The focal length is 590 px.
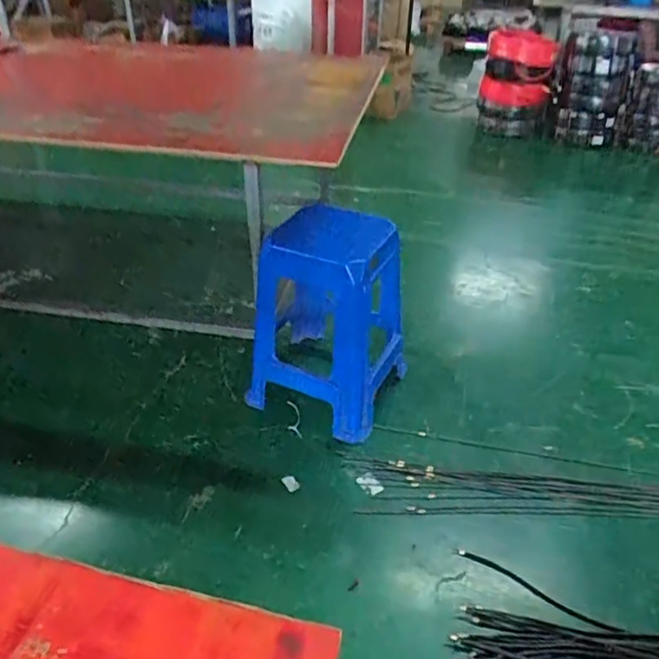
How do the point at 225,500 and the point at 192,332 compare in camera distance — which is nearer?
the point at 225,500

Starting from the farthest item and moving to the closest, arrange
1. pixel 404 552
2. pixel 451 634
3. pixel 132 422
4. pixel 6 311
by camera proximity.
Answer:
1. pixel 6 311
2. pixel 132 422
3. pixel 404 552
4. pixel 451 634

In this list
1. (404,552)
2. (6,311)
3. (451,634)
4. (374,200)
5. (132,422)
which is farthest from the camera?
(374,200)

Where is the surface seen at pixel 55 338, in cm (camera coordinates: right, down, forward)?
(-84.0, 2.8, 181.6)

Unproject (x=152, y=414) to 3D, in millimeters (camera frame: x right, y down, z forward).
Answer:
(-512, 246, 1711)

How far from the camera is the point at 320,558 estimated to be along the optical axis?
4.413 ft

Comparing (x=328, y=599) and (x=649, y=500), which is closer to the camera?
(x=328, y=599)

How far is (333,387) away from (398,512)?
0.362 metres

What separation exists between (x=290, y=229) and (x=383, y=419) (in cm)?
58.5

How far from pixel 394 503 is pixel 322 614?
33.5 centimetres

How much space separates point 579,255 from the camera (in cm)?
234.5

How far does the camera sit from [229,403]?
172.4 cm

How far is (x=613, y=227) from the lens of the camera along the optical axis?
8.438 feet

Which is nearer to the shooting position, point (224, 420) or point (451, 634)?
point (451, 634)

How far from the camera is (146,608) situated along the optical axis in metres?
0.521

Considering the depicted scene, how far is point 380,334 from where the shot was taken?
62.34 inches

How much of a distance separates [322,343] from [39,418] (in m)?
0.827

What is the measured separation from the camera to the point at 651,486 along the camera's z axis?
60.79 inches

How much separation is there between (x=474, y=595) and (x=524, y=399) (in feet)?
2.041

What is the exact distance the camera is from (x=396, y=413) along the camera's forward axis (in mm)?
1683

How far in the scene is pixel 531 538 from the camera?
4.629ft

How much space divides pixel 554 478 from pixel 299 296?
0.850m

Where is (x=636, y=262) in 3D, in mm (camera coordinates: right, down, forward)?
(1229, -269, 2372)
